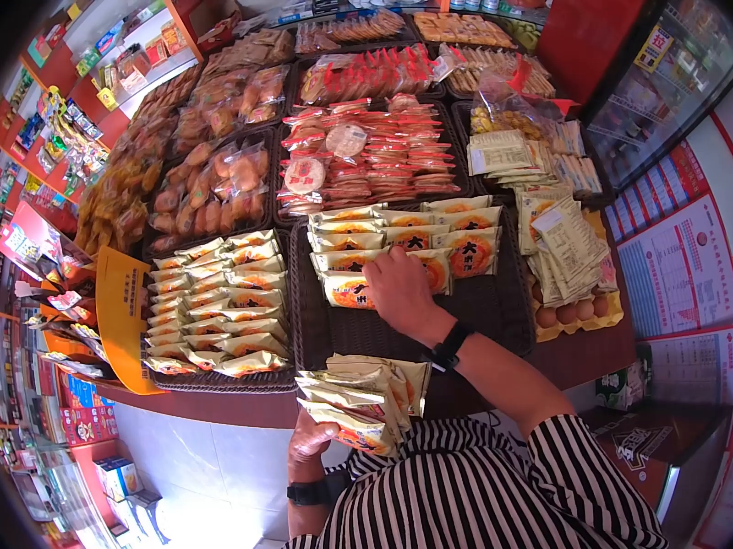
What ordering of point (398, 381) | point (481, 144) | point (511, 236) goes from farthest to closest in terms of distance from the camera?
point (481, 144), point (511, 236), point (398, 381)

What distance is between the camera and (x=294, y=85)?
62.7cm

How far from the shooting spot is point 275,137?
0.577m

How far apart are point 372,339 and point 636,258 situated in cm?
142.9

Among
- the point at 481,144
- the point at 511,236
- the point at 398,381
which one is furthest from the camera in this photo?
the point at 481,144

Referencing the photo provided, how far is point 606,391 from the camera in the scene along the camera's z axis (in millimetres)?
986

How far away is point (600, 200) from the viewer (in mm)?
487

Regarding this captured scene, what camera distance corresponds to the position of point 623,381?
2.816ft

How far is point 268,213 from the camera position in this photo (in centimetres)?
52.1

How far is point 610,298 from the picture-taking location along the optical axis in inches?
17.71

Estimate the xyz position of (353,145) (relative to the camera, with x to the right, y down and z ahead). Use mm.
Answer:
(-28, -245, 496)

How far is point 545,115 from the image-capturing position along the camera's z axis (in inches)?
18.94

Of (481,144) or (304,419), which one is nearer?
(304,419)

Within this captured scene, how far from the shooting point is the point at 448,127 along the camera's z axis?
53.9cm

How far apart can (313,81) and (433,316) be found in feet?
2.112

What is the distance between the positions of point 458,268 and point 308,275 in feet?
0.841

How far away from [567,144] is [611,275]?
348 millimetres

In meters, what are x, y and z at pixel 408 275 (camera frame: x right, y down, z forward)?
(0.055, 0.002, 0.369)

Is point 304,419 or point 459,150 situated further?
point 459,150

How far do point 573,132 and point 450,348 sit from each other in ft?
2.188

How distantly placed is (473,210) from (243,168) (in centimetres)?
44.3

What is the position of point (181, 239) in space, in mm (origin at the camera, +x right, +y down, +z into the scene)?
(-444, -85, 565)
